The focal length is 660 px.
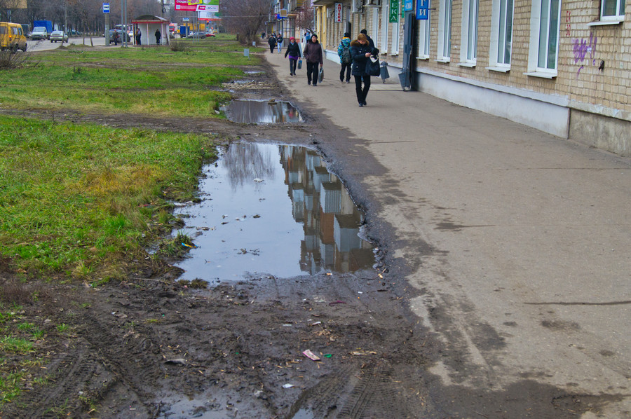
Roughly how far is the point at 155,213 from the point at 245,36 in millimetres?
72253

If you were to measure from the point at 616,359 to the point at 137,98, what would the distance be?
1587 centimetres

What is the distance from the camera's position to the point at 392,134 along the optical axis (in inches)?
478

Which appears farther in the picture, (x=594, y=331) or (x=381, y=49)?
(x=381, y=49)

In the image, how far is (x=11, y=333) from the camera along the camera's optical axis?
3.82 meters

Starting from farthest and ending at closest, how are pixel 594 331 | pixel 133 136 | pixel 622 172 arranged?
pixel 133 136
pixel 622 172
pixel 594 331

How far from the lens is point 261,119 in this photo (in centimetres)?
1495

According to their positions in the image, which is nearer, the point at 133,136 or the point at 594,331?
the point at 594,331

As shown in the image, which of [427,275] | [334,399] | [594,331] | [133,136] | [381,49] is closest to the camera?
[334,399]

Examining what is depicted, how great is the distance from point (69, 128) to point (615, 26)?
925cm

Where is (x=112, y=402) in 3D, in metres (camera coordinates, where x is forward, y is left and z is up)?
(3.26, 1.00, -0.95)

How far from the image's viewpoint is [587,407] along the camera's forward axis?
3.24 metres

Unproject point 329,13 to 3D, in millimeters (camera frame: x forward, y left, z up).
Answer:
(47594, -1033, 14083)

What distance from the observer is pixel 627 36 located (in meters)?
9.85

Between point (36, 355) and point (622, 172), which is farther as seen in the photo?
point (622, 172)

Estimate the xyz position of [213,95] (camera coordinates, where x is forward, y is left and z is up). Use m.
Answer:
(18.69, 2.88, 3.21)

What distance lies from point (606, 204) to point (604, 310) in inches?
118

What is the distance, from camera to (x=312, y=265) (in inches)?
219

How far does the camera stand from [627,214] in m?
6.65

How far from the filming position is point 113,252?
17.9ft

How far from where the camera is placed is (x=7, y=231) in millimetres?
5930

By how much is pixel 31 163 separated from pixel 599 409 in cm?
774

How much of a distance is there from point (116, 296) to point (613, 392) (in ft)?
10.5
